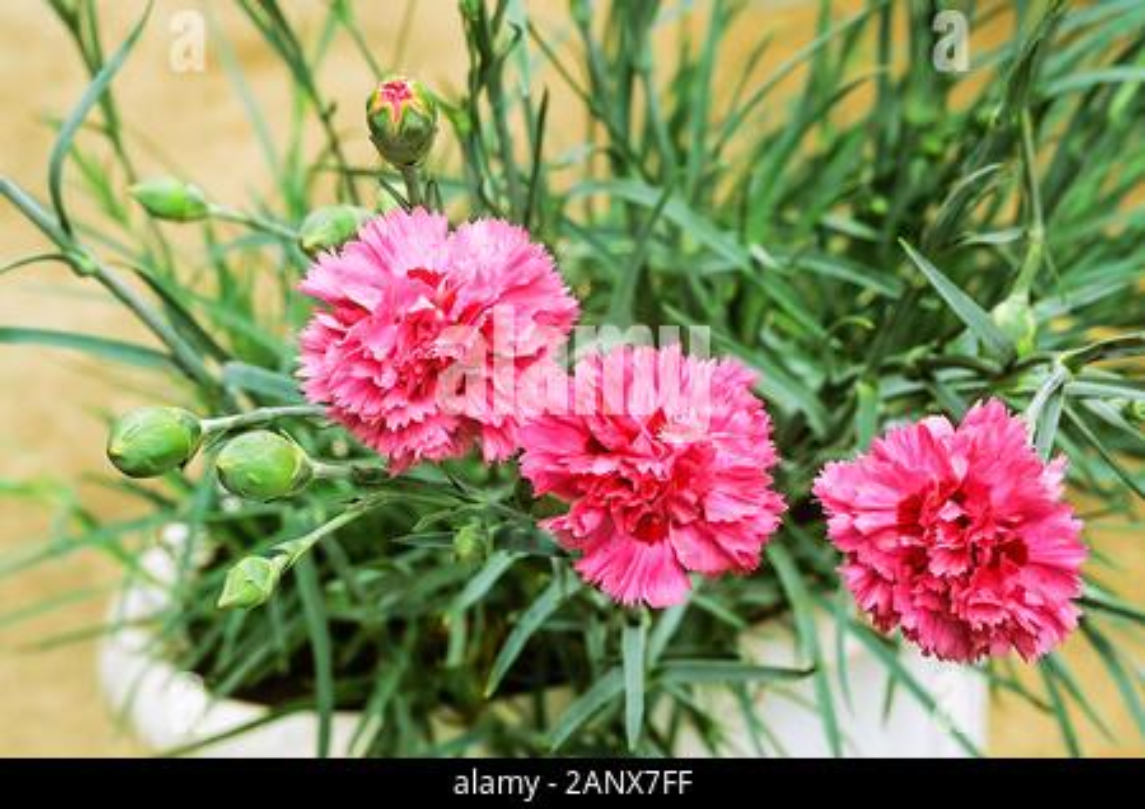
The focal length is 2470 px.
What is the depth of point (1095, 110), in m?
0.620
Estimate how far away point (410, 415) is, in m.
0.398
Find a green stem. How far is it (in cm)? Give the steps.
Pixel: (1034, 214)
Edges: (1026, 110), (1029, 291)
Size in pixels = √((1029 - 1026)² + (291 - 110)²) = 181 px
Actual size ≈ 3.6 cm
Depth = focal length · actual size / size in pixels = 2470 · 3.6 / 181 = 49.1 cm
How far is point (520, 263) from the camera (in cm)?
40.2
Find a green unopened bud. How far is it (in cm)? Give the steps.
Pixel: (263, 466)
Edges: (217, 461), (311, 471)
Size in pixels = √((311 - 217)² + (471 - 461)²) = 95 px
Actual size ≈ 1.6 cm
Depth = focal length · actual size / size in pixels = 2470 · 1.6 / 95 = 41.6 cm
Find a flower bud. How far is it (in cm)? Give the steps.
Pixel: (153, 441)
Edges: (108, 454), (202, 428)
Size in pixels = √((202 - 108)² + (454 - 428)²) = 98 px
Actual size ≈ 1.7 cm
Depth = focal length · actual size / size in pixels = 2470 · 1.7 / 98 = 42.8 cm
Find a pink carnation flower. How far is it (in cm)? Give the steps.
Pixel: (957, 538)
Edges: (856, 459), (1072, 627)
Size in pixels = √((1072 - 856)² + (627 - 459)²) = 274 px
Actual size ≈ 4.4 cm
Depth = focal length · actual size / size in pixels = 2470 · 4.4 / 274 = 39.7 cm
